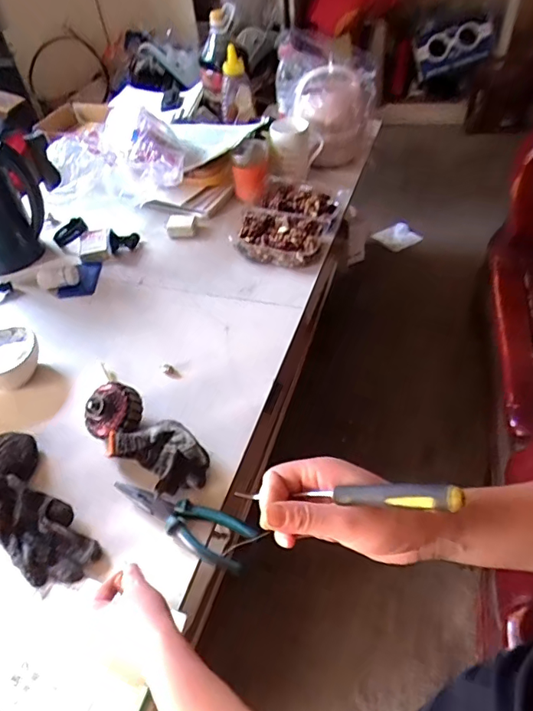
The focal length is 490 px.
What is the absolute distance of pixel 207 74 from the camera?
45.19 inches

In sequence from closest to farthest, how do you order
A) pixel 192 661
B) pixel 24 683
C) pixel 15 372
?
pixel 192 661 → pixel 24 683 → pixel 15 372

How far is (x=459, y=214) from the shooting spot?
1.595 m

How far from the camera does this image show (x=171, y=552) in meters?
0.547

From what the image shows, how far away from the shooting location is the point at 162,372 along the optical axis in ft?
2.408

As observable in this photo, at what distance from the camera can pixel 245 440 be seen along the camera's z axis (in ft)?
2.143

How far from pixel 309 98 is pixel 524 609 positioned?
0.973 m

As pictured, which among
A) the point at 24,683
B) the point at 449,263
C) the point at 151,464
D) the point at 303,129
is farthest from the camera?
the point at 449,263

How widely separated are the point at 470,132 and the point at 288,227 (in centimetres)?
170.9

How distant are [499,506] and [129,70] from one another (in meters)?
1.896

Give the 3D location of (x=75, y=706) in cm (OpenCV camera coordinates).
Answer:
(-17.3, 31.8, 43.8)

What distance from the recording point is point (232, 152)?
980 millimetres

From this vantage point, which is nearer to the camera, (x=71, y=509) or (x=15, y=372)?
(x=71, y=509)

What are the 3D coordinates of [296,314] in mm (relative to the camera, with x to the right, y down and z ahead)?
(51, -69, 822)

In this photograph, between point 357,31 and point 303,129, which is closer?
point 303,129

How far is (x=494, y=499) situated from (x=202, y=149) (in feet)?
2.983

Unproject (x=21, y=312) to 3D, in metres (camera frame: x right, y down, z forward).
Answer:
(-0.437, -0.077, 0.863)

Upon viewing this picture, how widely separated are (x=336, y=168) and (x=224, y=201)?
0.282m

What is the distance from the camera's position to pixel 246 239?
2.930 ft

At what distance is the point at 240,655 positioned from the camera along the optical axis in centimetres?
81.0

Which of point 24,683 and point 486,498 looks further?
point 24,683

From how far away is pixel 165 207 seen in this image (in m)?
0.994

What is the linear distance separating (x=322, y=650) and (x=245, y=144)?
3.110ft
